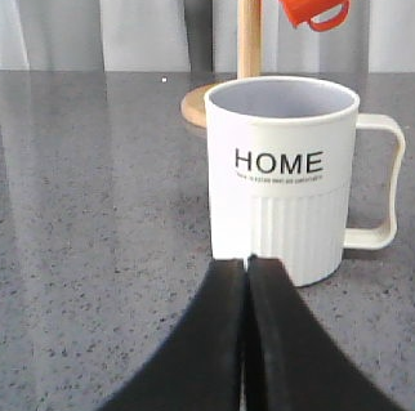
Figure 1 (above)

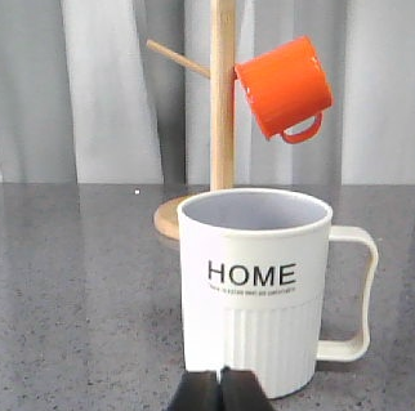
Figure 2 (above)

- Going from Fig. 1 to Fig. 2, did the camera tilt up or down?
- up
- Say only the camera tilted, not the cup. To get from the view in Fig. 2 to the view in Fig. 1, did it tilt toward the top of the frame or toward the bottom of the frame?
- toward the bottom of the frame
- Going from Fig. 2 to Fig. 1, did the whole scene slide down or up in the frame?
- up
